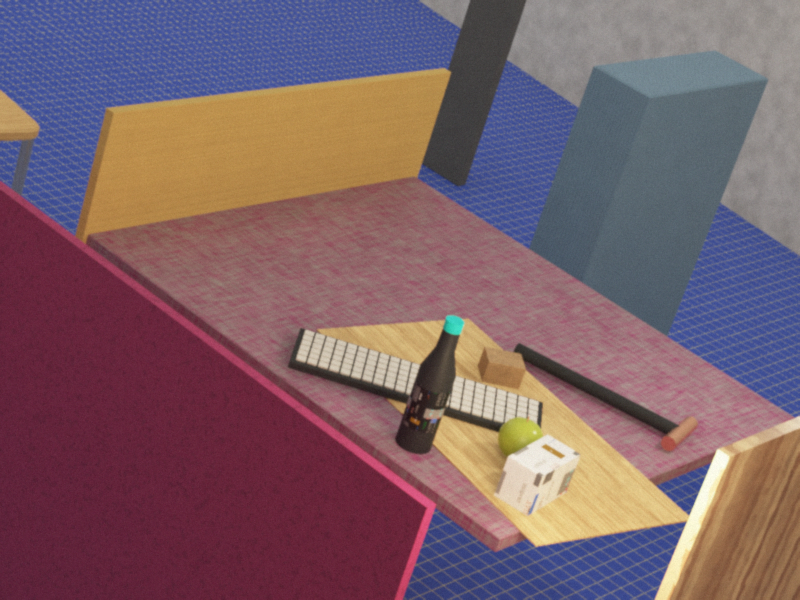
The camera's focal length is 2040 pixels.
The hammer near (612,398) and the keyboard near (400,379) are 0.41 m apart.
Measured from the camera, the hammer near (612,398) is 3.56 m away.
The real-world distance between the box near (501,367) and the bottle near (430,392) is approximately 0.34 m.
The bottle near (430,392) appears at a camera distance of 3.19 m.
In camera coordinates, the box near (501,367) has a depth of 3.51 m.
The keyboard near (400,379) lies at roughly 3.40 m from the camera.
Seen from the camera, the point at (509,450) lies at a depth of 3.27 m.
